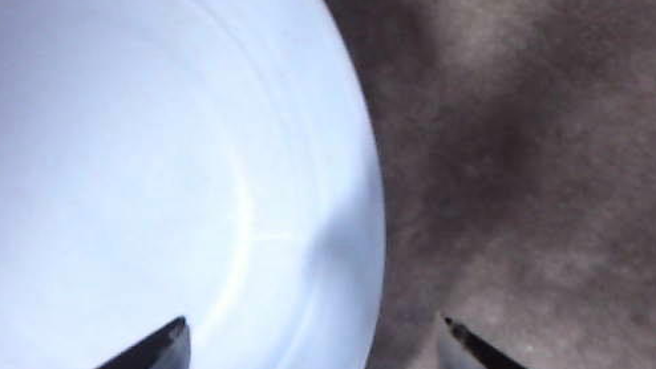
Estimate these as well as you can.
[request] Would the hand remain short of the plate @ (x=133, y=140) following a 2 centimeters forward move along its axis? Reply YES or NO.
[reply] YES
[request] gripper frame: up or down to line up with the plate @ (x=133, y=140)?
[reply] up
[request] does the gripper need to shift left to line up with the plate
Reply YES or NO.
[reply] YES
